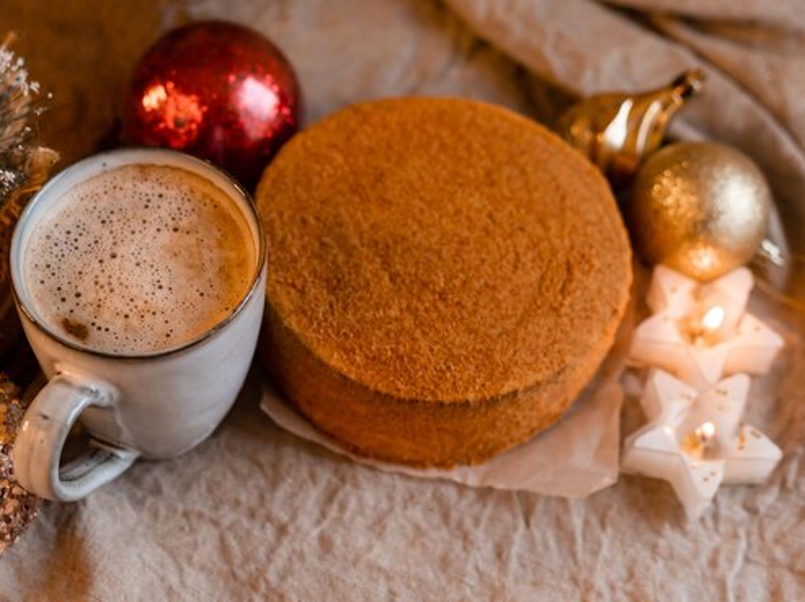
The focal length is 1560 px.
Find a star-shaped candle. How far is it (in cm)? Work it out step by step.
Pixel: (698, 439)
Opposite edges: (647, 424), (776, 464)
Size in pixels = sqrt((776 - 647)^2 + (464 - 424)^2) = 135 px
Physical size: about 5.0 cm
Depth = focal length * physical size / size in pixels = 1560 * 5.0 / 135 = 57.8 cm
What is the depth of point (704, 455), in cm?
57.7
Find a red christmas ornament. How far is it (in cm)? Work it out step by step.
Pixel: (214, 97)
Opposite edges: (131, 80), (299, 113)
Size in pixels = sqrt((299 - 131)^2 + (113 - 80)^2) = 171 px
Physical size: about 6.6 cm
Depth = focal length * physical size / size in pixels = 1560 * 6.6 / 171 = 60.2 cm
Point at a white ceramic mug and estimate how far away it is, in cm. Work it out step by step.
Pixel: (124, 380)
Opposite edges: (79, 498), (200, 162)
Size in pixels = sqrt((200 - 79)^2 + (498 - 162)^2) = 357 px
Physical size: about 11.7 cm
Depth = focal length * physical size / size in pixels = 1560 * 11.7 / 357 = 51.1 cm
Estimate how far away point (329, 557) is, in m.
0.557
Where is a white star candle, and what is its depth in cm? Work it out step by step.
Pixel: (702, 328)
Opposite edges: (642, 322), (782, 343)
Size in pixels = sqrt((782 - 642)^2 + (343 - 322)^2) = 142 px
Physical size: about 5.5 cm
Depth = focal length * physical size / size in pixels = 1560 * 5.5 / 142 = 60.4 cm
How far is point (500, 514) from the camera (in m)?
0.569
